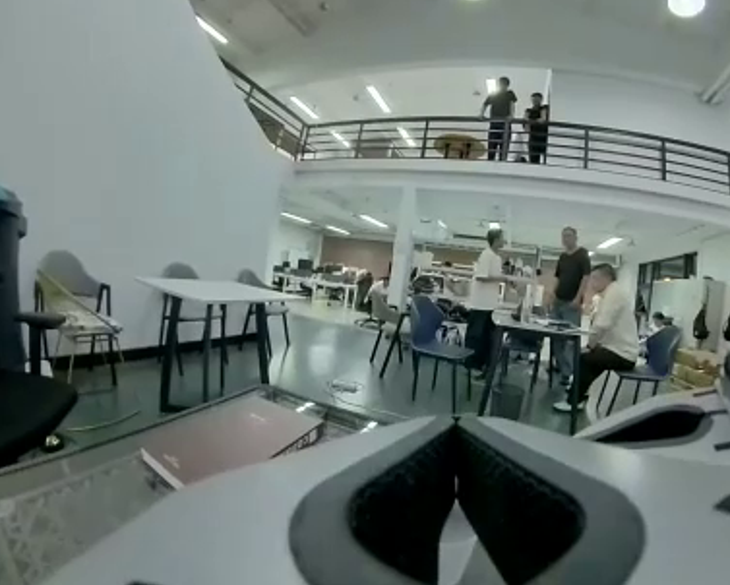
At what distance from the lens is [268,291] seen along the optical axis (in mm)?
1816

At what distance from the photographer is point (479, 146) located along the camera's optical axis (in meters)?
4.289

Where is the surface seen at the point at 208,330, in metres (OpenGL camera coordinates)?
(-0.763, -0.183, -1.412)

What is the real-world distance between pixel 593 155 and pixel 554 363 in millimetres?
3197

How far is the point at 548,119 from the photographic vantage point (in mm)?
3535

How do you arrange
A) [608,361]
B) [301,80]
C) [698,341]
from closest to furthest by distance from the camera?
[608,361] < [698,341] < [301,80]

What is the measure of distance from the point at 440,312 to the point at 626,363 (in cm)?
156.6

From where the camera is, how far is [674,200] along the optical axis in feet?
7.985

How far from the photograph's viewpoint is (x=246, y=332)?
3.174m

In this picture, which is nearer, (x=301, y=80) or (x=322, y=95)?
(x=301, y=80)

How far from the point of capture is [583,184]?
3.064m

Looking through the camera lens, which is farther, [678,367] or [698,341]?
[698,341]

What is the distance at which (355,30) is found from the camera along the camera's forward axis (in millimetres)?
4640

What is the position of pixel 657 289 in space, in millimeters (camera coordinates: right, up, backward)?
(6067, -15, -4204)

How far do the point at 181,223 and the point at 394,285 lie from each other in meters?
2.872

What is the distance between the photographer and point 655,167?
2707mm

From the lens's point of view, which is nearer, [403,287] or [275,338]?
[275,338]

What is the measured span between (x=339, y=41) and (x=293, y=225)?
4.878 meters

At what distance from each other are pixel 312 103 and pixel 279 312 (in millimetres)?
6883

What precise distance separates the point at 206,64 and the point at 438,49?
13.205ft

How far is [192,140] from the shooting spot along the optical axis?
224.4 cm

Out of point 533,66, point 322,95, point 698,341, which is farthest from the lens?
point 322,95

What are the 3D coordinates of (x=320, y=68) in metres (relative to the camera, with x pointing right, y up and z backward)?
(-1.152, 4.551, -5.265)
